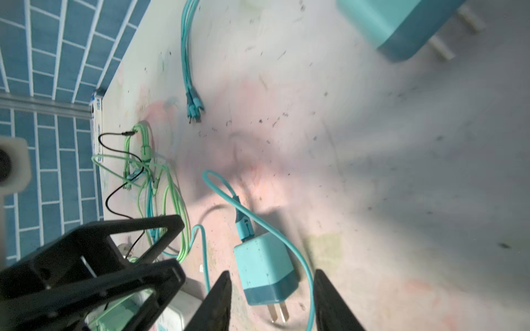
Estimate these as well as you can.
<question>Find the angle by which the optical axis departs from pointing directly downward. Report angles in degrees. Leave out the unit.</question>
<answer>40</answer>
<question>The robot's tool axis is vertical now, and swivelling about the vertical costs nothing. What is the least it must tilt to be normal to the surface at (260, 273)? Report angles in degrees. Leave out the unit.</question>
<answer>4</answer>
